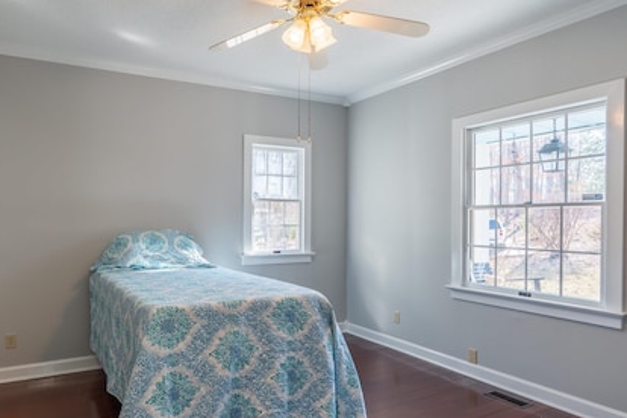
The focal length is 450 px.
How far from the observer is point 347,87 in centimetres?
458

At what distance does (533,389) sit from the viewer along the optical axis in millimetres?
3275

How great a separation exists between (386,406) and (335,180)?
249 cm

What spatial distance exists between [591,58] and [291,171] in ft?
8.49

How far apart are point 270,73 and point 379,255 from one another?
2.04m

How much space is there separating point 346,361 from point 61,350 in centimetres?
246

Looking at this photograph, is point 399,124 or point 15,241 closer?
point 15,241

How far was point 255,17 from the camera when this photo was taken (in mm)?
2921

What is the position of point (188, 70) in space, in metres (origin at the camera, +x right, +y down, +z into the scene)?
(-1.12, -1.22, 3.88)

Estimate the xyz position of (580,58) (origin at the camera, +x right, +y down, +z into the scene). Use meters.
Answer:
(1.66, -0.95, 3.11)

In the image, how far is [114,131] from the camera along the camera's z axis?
3609 millimetres

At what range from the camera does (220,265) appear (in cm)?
408

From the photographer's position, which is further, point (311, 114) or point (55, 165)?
point (311, 114)

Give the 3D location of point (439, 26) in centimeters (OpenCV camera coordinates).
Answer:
(84, -124, 323)

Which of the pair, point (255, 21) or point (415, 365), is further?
point (415, 365)

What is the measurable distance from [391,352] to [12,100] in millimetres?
3857

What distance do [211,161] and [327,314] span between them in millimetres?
2325

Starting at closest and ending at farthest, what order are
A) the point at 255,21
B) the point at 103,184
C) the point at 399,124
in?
the point at 255,21
the point at 103,184
the point at 399,124

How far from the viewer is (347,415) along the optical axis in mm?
2236

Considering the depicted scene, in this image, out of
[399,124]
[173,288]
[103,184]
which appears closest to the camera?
[173,288]

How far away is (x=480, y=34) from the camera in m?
3.42

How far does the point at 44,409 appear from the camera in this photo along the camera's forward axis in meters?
2.69

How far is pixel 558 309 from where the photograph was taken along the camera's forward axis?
10.4ft
